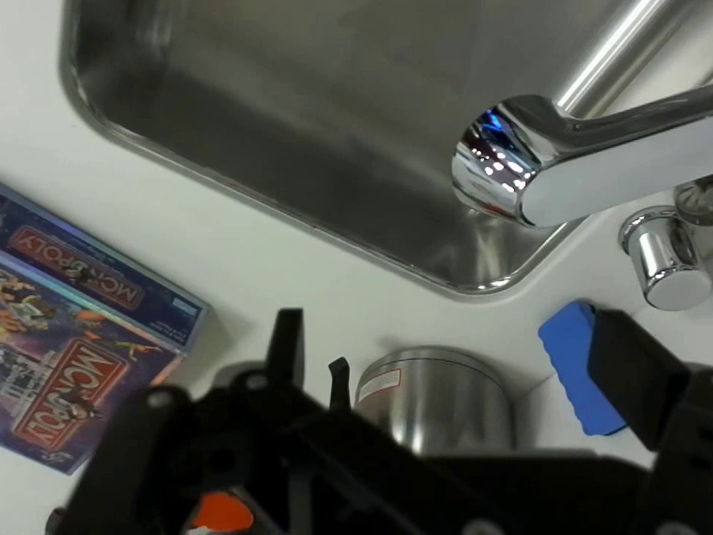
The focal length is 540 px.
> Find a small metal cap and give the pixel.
x=670, y=261
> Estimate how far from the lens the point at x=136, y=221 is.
19.6 in
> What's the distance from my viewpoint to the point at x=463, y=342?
21.1 in
